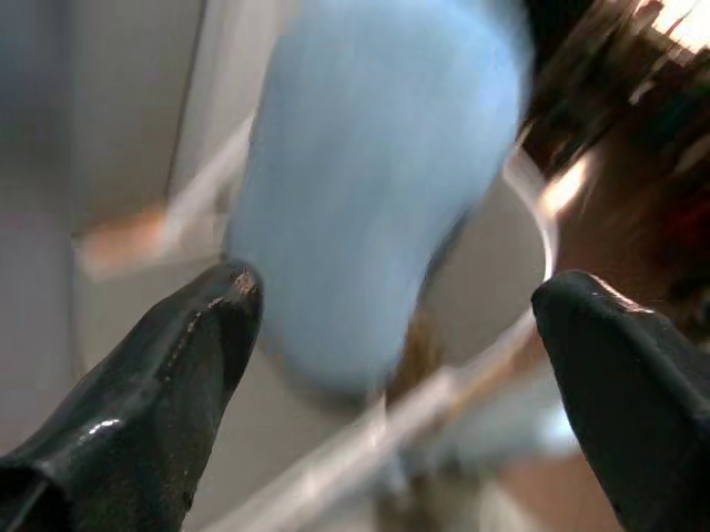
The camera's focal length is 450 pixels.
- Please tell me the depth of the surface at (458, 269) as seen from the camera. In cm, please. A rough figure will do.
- 47 cm
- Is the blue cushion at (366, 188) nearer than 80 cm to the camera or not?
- yes
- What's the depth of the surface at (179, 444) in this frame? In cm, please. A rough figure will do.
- 7 cm
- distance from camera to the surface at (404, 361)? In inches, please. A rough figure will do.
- 20 in
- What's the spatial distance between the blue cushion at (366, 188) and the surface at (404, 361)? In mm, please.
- 207 mm
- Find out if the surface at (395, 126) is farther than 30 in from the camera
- no
